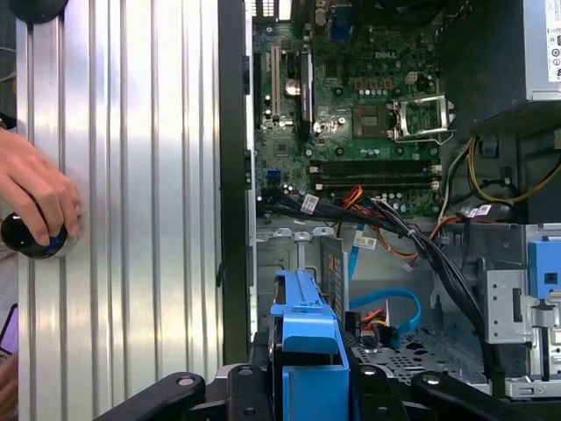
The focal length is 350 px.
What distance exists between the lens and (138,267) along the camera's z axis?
0.443m

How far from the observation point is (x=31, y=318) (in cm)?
44.0

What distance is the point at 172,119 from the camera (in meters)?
0.447

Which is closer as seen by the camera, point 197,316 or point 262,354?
point 262,354

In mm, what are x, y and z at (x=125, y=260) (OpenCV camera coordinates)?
(-196, 59, 445)

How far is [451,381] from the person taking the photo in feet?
0.351

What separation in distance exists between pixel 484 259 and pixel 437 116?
186mm

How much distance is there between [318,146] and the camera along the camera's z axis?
17.02 inches

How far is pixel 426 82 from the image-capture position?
0.434 meters

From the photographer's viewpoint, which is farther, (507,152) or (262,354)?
(507,152)

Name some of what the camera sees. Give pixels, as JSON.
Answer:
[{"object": "loose blue wire", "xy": [415, 310]}]

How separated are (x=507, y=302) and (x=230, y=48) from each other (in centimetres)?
30.5

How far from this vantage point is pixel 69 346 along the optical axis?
17.29 inches

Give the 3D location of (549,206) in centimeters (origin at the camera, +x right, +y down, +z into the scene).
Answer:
(31.4, -0.9, 39.9)

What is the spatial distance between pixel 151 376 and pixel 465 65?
0.530m

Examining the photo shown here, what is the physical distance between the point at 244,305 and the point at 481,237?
0.249 metres

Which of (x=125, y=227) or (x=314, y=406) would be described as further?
(x=125, y=227)

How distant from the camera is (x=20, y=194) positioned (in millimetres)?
375
